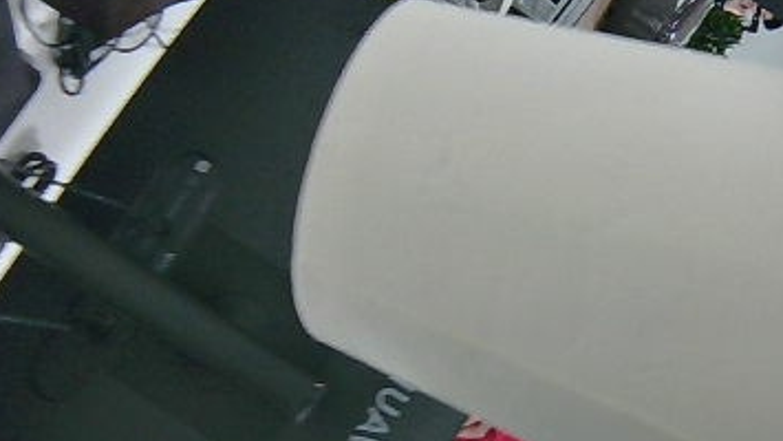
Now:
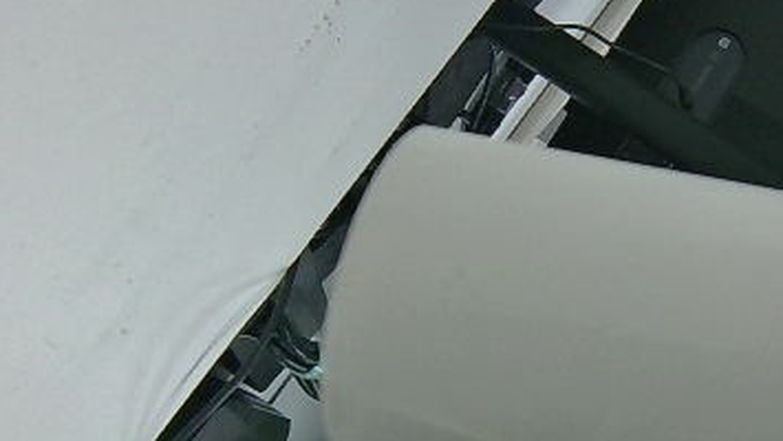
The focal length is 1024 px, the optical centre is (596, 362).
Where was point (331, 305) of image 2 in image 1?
moved
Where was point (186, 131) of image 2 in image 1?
out of view
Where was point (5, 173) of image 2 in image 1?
out of view
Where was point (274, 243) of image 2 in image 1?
out of view
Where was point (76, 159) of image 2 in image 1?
out of view
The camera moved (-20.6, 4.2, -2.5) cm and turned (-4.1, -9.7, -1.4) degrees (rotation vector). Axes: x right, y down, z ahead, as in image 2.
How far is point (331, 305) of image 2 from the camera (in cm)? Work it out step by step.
In image 1: it moved, so can't triangulate
Estimated depth ~ 12.7 cm
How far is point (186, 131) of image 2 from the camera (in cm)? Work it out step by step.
In image 1: out of view, so can't triangulate
Estimated depth ~ 38.5 cm
